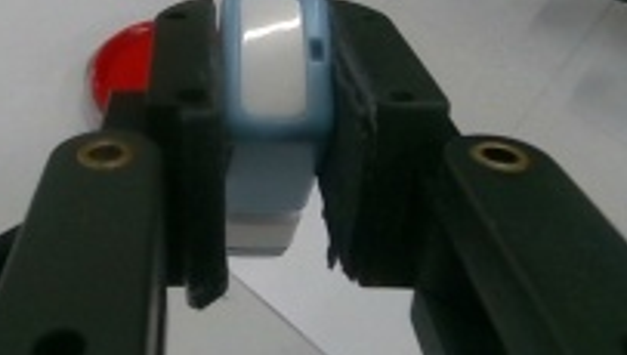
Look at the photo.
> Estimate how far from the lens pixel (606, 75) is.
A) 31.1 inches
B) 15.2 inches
B
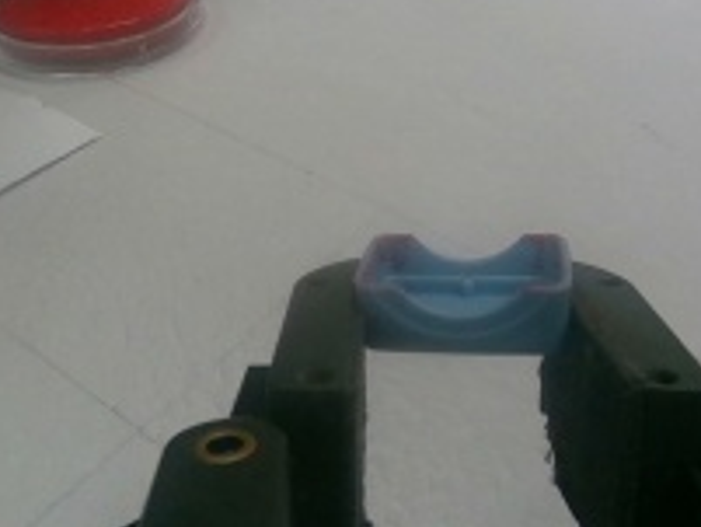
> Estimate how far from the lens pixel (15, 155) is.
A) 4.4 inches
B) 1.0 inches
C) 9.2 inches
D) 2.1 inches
C
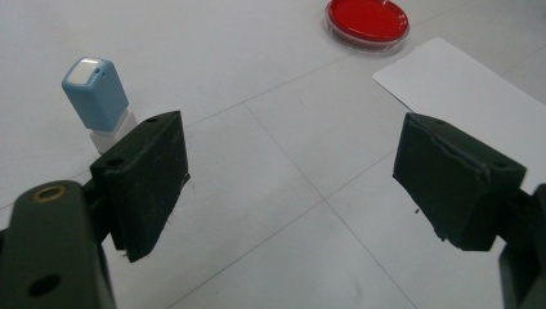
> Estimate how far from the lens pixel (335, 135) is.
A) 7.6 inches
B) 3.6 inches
A
